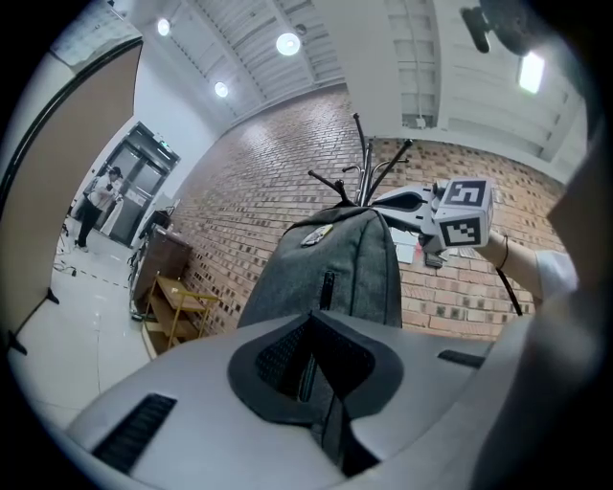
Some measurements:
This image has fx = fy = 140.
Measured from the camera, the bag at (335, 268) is 19 cm away.
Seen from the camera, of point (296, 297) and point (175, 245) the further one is point (175, 245).
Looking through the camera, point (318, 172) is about 111 cm away.
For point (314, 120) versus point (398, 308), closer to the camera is point (398, 308).
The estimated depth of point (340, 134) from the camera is 125 cm.
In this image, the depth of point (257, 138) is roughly 203 cm.
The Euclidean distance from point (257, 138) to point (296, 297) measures 273 cm.
